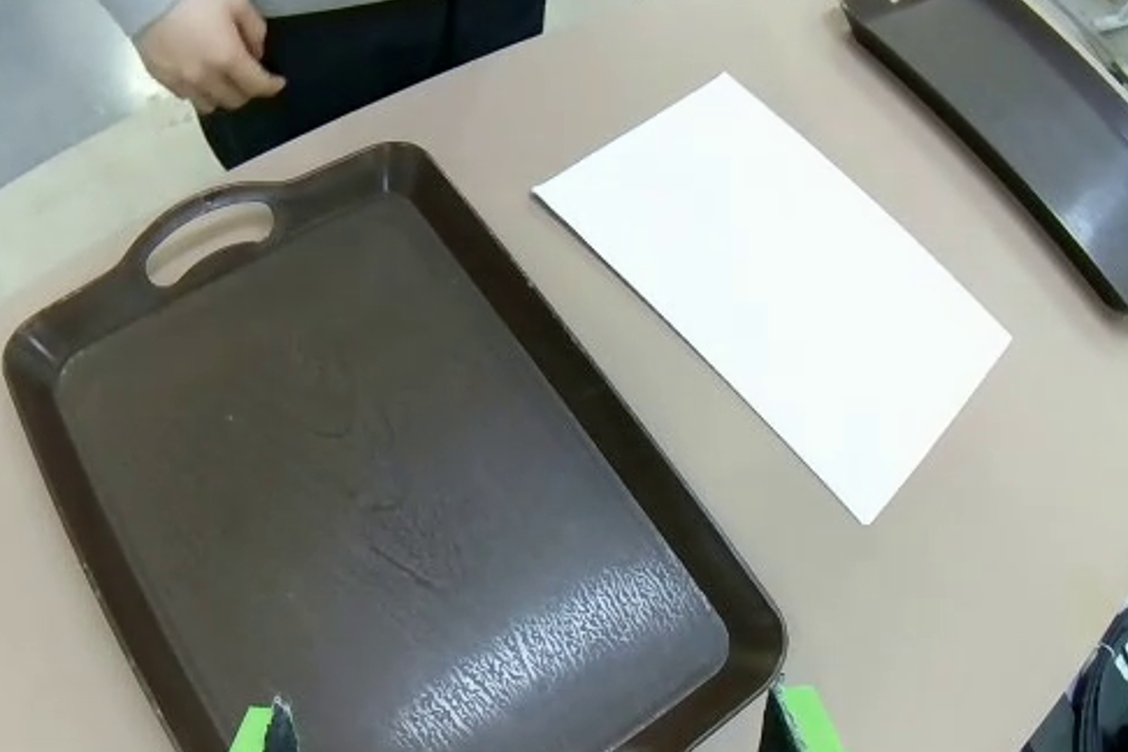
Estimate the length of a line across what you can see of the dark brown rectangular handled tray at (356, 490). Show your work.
Actual size ~ 28.9 cm
Edge pixels: (149, 688), (606, 383)
Size in pixels = sqrt((606 - 149)**2 + (688 - 383)**2) = 549 px
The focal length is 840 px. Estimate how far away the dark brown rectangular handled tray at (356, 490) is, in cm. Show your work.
Depth = focal length * actual size / size in pixels = 840 * 28.9 / 549 = 44.2 cm
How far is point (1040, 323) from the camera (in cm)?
56.0
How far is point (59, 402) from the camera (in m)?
0.434
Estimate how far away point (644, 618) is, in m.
0.436
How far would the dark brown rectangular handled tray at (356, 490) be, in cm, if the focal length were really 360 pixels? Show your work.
Depth = focal length * actual size / size in pixels = 360 * 28.9 / 549 = 19.0 cm
